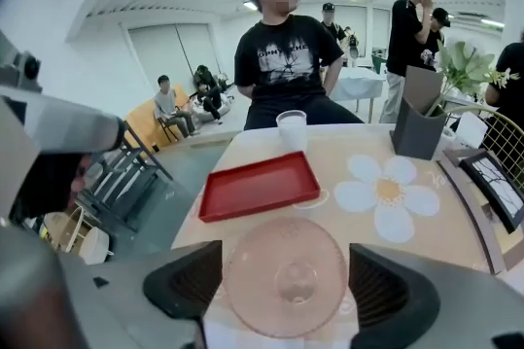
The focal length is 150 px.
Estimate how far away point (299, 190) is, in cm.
23.3
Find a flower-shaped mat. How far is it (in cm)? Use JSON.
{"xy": [388, 194], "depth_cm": 19.9}
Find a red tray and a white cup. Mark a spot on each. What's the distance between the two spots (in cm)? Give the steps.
Red tray: pixel (260, 187), depth ≈ 25.1 cm
White cup: pixel (291, 128), depth ≈ 25.3 cm
Difference across the image ≈ 11.6 cm
Depth difference = 25.3 - 25.1 = 0.2 cm
Distance = √(difference across the image² + depth difference²) = √(11.6² + 0.2²) = 11.6 cm
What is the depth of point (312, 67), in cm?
63.8
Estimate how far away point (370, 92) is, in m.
1.469
